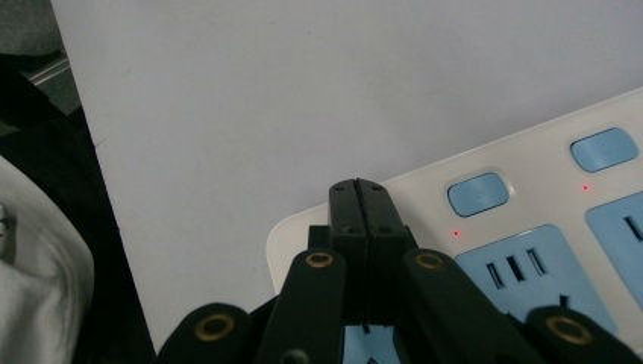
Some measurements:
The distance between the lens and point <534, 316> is 5.4 cm.
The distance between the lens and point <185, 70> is 18.3 cm.
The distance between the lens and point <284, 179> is 15.3 cm.
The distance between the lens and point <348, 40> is 16.8 cm.
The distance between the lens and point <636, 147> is 10.2 cm.
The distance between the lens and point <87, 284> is 25.8 cm.
